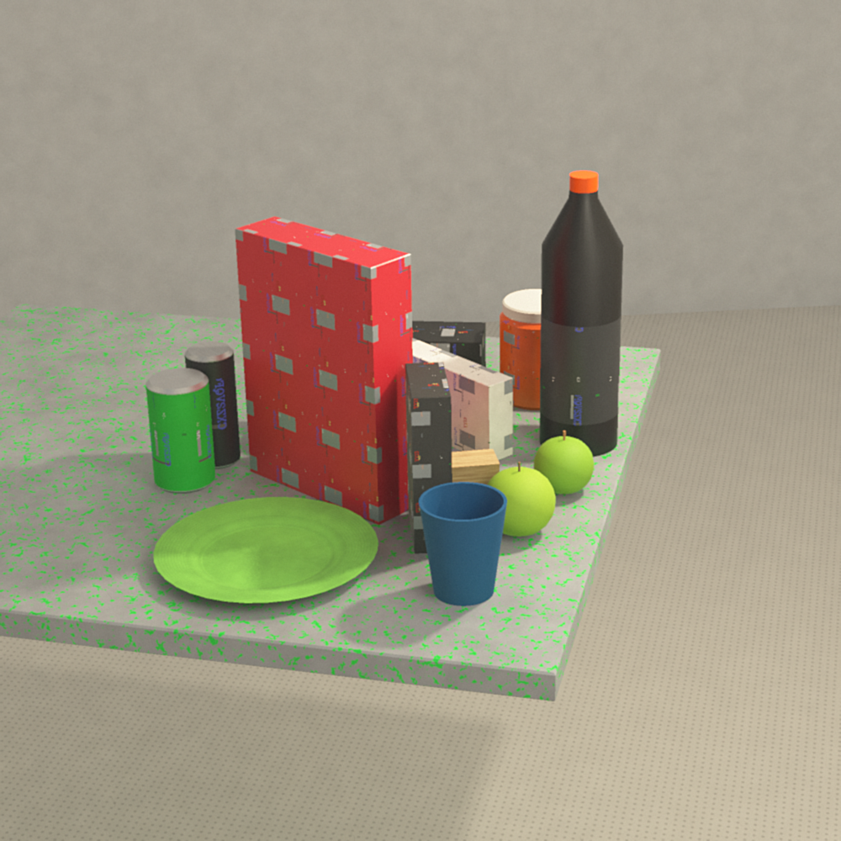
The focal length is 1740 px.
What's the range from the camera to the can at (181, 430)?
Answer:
1.83 m
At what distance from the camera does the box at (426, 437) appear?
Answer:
1.68 m
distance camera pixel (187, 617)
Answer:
1.63 m
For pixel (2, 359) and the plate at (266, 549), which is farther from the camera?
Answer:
pixel (2, 359)
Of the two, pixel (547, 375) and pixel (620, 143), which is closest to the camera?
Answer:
pixel (547, 375)
